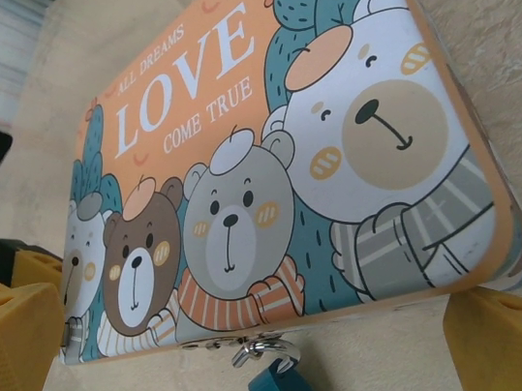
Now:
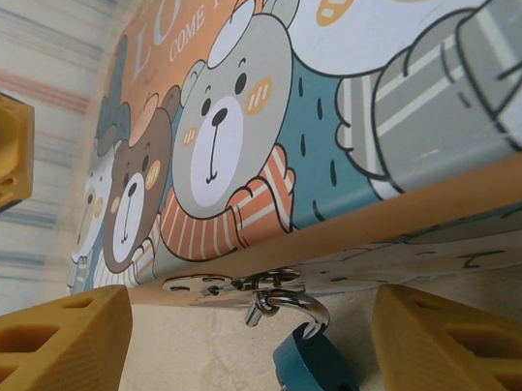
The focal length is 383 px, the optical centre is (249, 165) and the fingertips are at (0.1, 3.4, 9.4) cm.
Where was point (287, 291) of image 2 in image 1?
[267, 339]
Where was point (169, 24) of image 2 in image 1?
[160, 116]
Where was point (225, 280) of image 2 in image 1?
[233, 339]
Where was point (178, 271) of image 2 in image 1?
[201, 337]
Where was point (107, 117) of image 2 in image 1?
[86, 182]
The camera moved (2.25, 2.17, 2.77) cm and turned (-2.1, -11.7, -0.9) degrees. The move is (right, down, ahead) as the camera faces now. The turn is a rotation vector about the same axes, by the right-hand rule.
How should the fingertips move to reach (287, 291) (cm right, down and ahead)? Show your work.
Same point in image 1: (267, 339)
Lens distortion: small
With the camera's turn undone = (267, 339) rotated by (2.1, 11.7, 0.9) degrees = (344, 328)
Disparity in x = 344 - 287 = 57 px
Pixels from centre = 344 - 249 = 95 px
Depth = (focal length * move right - pixels from centre * move ahead) / disparity = (383 * 2.25 - 95 * 2.77) / 57 = (861.75 - 263.15) / 57 = 598.6 / 57 = 10.5 cm
Right of the camera = (x - centre x) * depth / focal length = (287 - 249) * 10.5 / 383 = 1.0 cm
Down from the camera = (y - centre y) * depth / focal length = (291 - 165) * 10.5 / 383 = 3.5 cm
Offset = (right, down, depth) - fingertips = (1.0, 3.5, 10.5) - (0.1, 3.4, 9.4) = (0.9, 0.1, 1.1) cm
Between the fingers? maybe
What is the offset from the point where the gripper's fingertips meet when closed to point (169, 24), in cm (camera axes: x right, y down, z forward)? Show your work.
Same point in image 1: (160, 116)
Lens distortion: small
With the camera's turn undone = (160, 116) rotated by (2.1, 11.7, 0.9) degrees = (240, 102)
Disparity in y = 102 - 24 = 78 px
Pixels from centre = 102 - 165 = -63 px
Depth = (focal length * move down - pixels from centre * move ahead) / disparity = (383 * 2.17 - (-63) * 2.77) / 78 = (831.11 - (-174.51)) / 78 = 1005.62 / 78 = 12.9 cm
Right of the camera = (x - centre x) * depth / focal length = (169 - 249) * 12.9 / 383 = -2.7 cm
Down from the camera = (y - centre y) * depth / focal length = (24 - 165) * 12.9 / 383 = -4.7 cm
Offset = (right, down, depth) - fingertips = (-2.7, -4.7, 12.9) - (0.1, 3.4, 9.4) = (-2.8, -8.1, 3.5) cm
Between the fingers? no
